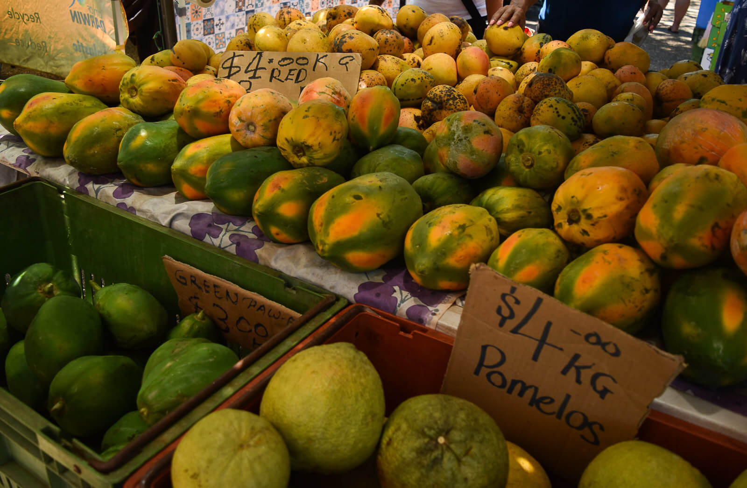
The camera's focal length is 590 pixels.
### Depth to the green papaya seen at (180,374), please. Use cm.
82.5 cm, roughly.

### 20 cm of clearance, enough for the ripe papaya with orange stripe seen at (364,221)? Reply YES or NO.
YES

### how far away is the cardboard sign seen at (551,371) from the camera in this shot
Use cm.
74.6 cm.

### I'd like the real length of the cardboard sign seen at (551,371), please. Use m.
Somewhere around 0.261 m.

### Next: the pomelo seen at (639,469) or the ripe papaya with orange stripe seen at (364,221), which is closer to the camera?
Pretty sure it's the pomelo.

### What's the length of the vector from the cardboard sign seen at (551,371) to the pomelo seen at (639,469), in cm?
I get 15.2 cm.

